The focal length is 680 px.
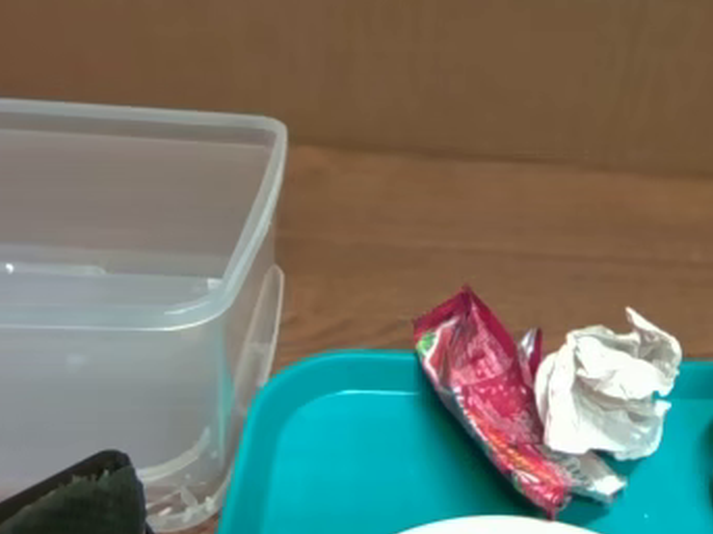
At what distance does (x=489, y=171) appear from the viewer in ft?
1.945

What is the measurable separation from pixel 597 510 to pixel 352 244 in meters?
0.255

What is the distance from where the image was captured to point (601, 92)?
57.3 centimetres

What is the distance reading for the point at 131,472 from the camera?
0.102 m

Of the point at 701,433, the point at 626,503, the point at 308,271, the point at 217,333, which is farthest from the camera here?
the point at 308,271

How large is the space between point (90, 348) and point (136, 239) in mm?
194

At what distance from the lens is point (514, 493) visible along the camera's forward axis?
29.3 centimetres

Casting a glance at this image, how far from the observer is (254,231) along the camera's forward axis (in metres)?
0.279

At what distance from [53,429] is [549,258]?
1.075 ft

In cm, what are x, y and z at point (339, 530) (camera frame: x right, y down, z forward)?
(-0.6, 10.7, 27.9)

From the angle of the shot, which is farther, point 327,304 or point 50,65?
point 50,65

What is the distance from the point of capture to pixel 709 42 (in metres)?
0.540

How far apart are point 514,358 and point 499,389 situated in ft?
0.066

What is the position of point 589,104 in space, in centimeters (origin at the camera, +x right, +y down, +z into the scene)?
(21.0, -14.6, 58.1)

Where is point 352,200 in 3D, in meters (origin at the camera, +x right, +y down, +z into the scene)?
(-0.001, -0.052, 0.537)

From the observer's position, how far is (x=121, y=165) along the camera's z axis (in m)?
0.396

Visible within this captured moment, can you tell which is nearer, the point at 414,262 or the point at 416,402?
the point at 416,402

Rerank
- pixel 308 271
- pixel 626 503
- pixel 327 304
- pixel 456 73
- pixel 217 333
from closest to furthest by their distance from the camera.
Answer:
1. pixel 217 333
2. pixel 626 503
3. pixel 327 304
4. pixel 308 271
5. pixel 456 73

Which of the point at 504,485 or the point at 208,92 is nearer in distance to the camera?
the point at 504,485

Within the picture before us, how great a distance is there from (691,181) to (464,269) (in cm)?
28.8

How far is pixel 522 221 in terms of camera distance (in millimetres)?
514

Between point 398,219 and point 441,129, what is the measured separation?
139 mm

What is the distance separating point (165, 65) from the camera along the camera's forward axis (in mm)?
608
